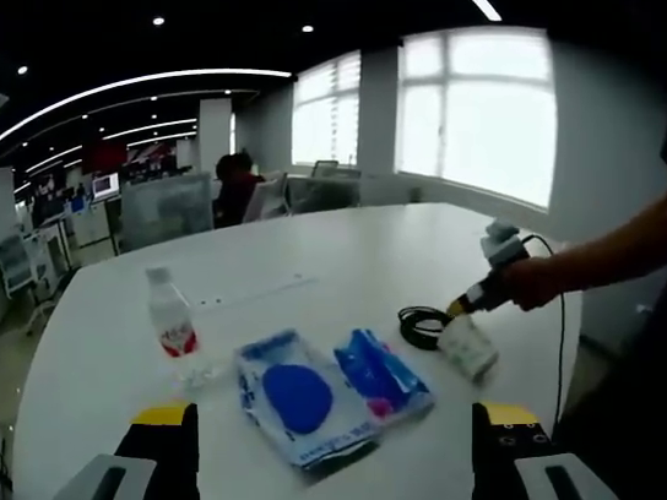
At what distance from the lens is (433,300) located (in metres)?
0.512

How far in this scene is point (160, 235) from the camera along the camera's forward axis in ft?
3.157

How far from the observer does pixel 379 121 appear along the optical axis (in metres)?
3.028

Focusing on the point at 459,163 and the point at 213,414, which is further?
the point at 459,163

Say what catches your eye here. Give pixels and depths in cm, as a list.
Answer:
- bottle (172, 329): 25.0 cm
- cup (467, 344): 32.3 cm
- white worktop (332, 249): 77.9 cm
- blue wipes pack (381, 371): 29.2 cm

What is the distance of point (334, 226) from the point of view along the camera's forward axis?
1.024m

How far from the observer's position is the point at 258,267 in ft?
2.162

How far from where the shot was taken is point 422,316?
0.453 metres

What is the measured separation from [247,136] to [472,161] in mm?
5642

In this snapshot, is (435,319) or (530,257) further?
(435,319)

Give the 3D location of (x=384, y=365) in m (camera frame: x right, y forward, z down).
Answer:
(0.062, 0.292, 0.141)

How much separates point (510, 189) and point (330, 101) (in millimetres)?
3056

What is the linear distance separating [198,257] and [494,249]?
77.6cm

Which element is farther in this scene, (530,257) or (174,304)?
(530,257)

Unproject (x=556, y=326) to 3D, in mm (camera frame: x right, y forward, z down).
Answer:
(491, 398, 151)

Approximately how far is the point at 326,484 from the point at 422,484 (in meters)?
0.099

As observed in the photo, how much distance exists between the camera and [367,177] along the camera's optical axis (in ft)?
11.090

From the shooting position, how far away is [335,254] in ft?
2.448
